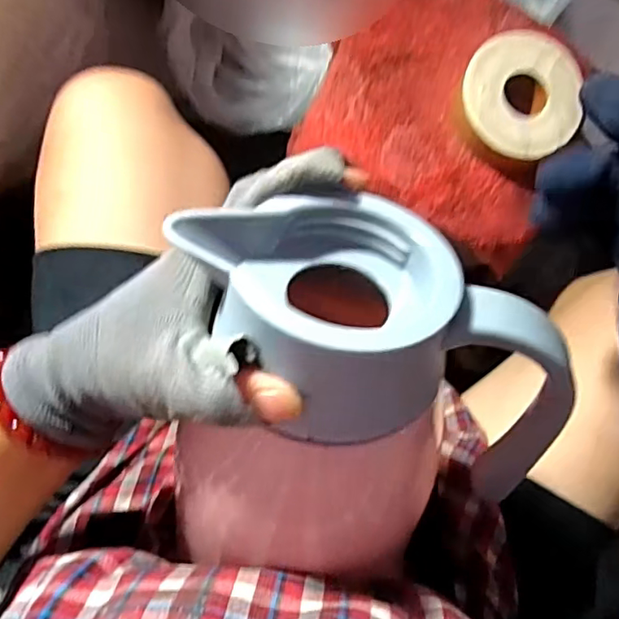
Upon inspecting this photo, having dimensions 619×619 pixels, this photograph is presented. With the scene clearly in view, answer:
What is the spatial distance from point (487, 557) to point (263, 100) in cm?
53.0

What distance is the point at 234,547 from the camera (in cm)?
26.1

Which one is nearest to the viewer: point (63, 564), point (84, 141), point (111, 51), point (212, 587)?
point (212, 587)

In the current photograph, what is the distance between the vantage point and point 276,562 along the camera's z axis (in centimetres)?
25.0

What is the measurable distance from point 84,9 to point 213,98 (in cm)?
14.5

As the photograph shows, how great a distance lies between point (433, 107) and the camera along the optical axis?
1.556ft

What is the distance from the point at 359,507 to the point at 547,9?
613 millimetres

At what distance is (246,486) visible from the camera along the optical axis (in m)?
0.246

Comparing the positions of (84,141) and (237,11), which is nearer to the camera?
(84,141)

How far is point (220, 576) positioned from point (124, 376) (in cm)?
9.7

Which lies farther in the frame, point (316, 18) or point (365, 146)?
point (316, 18)

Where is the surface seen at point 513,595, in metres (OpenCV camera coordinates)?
(0.138, 0.193, 0.354)

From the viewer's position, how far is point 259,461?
23.8 centimetres

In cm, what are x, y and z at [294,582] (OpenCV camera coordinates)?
(-0.6, 12.3, 24.2)

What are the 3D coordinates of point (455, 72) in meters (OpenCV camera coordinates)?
(0.124, -0.199, 0.480)

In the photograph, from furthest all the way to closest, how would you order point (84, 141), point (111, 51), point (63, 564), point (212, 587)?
point (111, 51), point (84, 141), point (63, 564), point (212, 587)

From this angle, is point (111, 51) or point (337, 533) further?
point (111, 51)

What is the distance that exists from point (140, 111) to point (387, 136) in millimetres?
193

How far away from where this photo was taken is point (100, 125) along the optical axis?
43.6 centimetres

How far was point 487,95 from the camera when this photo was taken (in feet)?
1.457

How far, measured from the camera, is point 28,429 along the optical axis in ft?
0.797

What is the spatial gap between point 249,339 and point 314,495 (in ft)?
0.307

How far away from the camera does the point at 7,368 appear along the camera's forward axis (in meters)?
0.245
